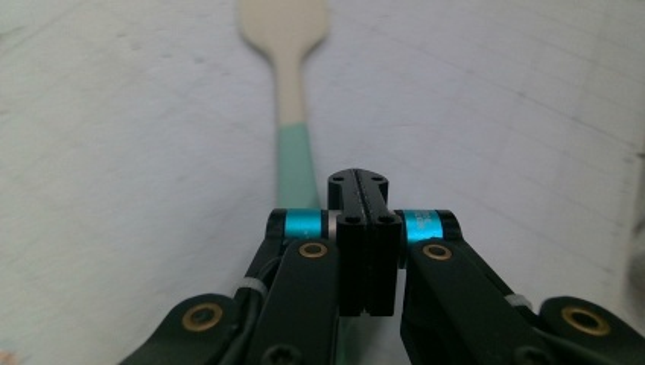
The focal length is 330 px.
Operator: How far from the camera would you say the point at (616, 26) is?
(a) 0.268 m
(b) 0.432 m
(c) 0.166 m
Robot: (c) 0.166 m
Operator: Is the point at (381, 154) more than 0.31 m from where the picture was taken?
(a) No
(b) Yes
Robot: (a) No
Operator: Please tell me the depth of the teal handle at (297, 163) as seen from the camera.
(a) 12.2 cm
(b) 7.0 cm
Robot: (a) 12.2 cm
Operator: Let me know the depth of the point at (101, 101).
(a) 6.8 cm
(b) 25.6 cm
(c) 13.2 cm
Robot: (c) 13.2 cm
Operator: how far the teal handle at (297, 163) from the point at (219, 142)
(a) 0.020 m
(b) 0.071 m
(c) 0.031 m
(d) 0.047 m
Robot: (c) 0.031 m
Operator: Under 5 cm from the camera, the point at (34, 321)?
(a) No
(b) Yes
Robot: (a) No
